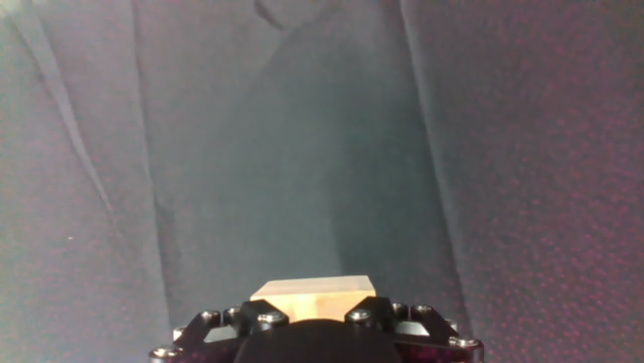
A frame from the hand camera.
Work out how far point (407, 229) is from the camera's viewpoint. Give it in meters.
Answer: I'd say 0.333 meters.
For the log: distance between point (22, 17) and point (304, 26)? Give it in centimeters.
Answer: I get 22.2 centimeters.
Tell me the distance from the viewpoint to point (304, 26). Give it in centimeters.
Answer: It's 34.8 centimeters away.
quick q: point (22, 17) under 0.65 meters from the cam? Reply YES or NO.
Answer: YES
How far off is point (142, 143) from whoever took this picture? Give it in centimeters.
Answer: Estimated at 34.5 centimeters.
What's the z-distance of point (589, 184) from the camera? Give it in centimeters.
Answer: Close to 33.0 centimeters.
